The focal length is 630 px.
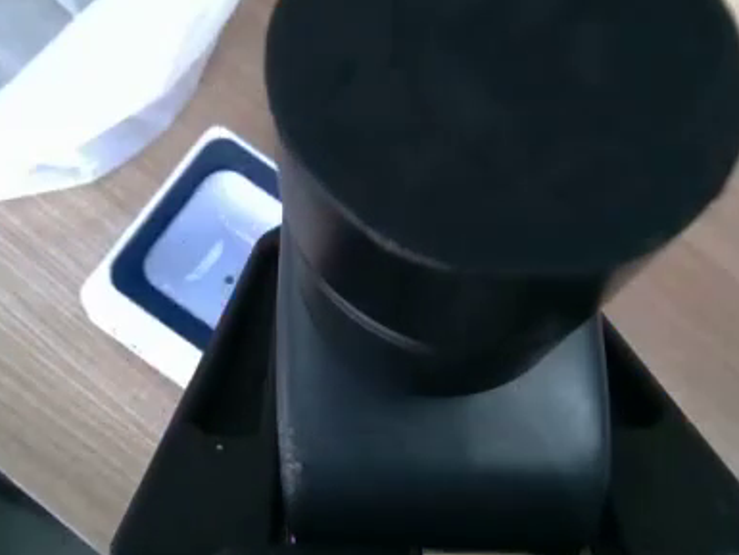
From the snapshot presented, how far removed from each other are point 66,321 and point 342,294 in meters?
0.30

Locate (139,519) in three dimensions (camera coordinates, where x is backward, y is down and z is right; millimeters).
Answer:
(-70, 28, -26)

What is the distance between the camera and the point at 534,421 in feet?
0.23

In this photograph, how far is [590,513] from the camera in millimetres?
71

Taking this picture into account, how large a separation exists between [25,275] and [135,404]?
8.7 centimetres

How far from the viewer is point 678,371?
1.229 feet

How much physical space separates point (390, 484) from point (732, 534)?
0.129 ft

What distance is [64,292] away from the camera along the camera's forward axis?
312mm

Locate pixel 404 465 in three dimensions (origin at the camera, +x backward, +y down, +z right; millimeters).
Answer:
(-67, 20, 4)

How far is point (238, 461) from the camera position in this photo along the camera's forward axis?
77 millimetres

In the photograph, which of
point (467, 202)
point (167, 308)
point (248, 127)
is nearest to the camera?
point (467, 202)

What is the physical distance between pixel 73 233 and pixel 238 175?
0.10m

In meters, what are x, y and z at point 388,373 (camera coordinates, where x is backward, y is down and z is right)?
(-0.063, 0.010, 0.002)

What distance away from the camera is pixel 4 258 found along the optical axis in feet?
1.01

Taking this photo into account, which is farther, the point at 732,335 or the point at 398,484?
the point at 732,335

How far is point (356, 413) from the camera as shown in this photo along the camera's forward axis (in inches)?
2.67

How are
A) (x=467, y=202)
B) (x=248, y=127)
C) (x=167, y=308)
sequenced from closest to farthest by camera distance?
(x=467, y=202) → (x=167, y=308) → (x=248, y=127)

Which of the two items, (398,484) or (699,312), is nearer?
(398,484)

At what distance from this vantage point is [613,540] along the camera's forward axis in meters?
0.07

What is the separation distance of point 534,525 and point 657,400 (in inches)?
1.17

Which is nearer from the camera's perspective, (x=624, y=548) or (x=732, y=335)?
(x=624, y=548)

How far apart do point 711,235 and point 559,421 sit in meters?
0.38

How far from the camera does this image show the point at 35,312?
307mm
